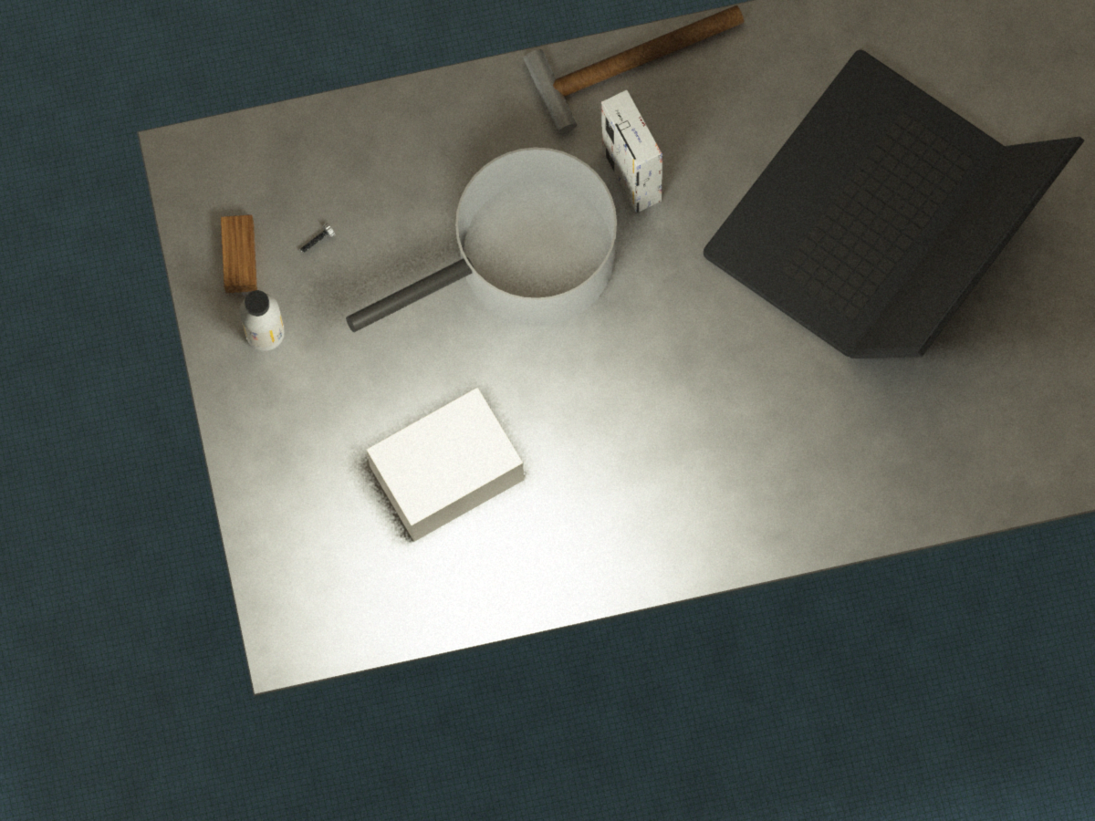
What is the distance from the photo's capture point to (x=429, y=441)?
5441 millimetres

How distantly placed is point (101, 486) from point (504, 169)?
3.529 feet

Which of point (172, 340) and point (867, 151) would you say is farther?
point (172, 340)

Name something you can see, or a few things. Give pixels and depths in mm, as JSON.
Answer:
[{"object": "box", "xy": [631, 150], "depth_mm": 5437}, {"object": "hammer", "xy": [618, 64], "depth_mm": 5635}]

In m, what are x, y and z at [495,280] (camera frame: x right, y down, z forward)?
(-0.065, -0.164, 5.579)

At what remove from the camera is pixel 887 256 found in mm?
5570

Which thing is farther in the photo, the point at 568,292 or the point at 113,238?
the point at 113,238

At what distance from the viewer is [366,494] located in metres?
5.507

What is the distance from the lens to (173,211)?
5.617m

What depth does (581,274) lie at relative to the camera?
5.579 meters

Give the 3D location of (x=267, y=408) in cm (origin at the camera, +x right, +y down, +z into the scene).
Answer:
(-35.0, -0.3, 554.1)

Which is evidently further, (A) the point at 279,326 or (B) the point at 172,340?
(B) the point at 172,340

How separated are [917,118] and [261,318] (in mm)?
877

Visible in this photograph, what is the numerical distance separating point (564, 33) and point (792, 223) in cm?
104.1

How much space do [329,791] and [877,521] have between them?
1.099 m

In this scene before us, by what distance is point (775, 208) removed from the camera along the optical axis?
559.0cm

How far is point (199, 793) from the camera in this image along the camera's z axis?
20.412 feet

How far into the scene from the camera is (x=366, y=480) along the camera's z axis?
5.513m
